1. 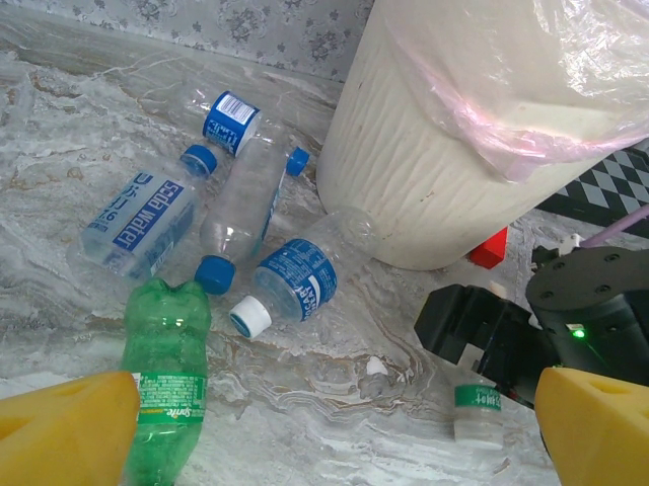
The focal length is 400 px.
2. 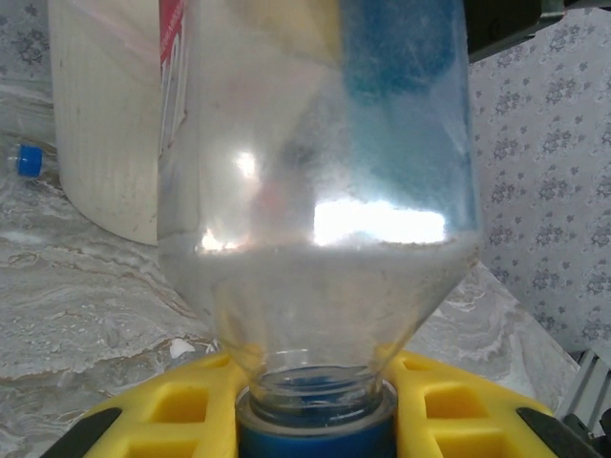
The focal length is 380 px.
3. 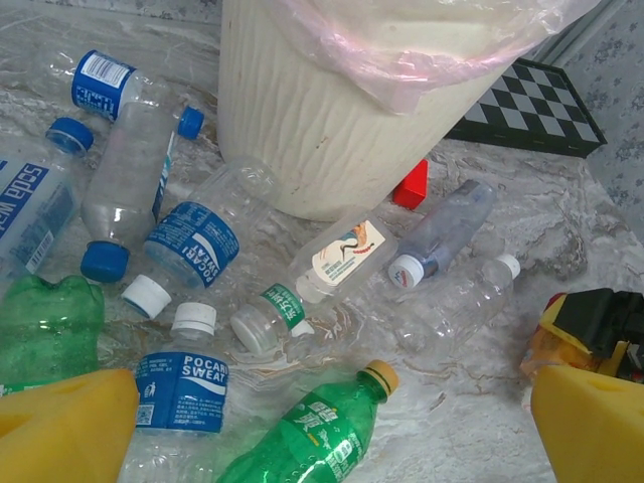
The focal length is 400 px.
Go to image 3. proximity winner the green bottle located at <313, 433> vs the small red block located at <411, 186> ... The green bottle.
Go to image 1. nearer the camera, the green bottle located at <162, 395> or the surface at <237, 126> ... The green bottle located at <162, 395>.
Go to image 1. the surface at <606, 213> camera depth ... 60 centimeters.
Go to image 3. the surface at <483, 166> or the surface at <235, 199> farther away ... The surface at <483, 166>.
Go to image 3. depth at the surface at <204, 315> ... 29 centimeters.
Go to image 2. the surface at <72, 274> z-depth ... 34 centimeters.
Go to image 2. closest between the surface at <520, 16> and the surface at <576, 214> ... The surface at <520, 16>.
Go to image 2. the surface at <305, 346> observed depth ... 7 centimeters.
